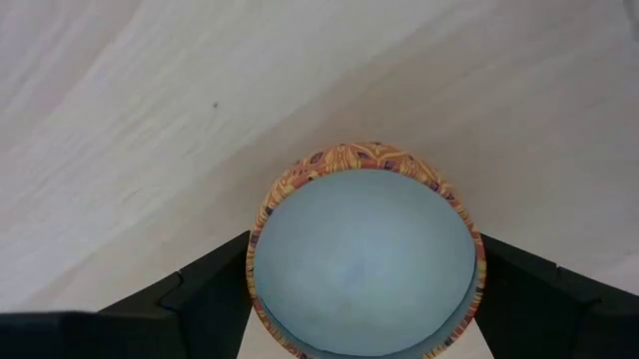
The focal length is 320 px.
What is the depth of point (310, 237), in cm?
8.0
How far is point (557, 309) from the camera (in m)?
0.06
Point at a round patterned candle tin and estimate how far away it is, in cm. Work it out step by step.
Location: (364, 260)
Edge pixels: (248, 250), (483, 250)
Apparent size = 483 - 248 = 235 px
Physical size ≈ 5.7 cm
Depth = focal length × physical size / apparent size = 320 × 5.7 / 235 = 7.8 cm
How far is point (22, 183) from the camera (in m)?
0.12
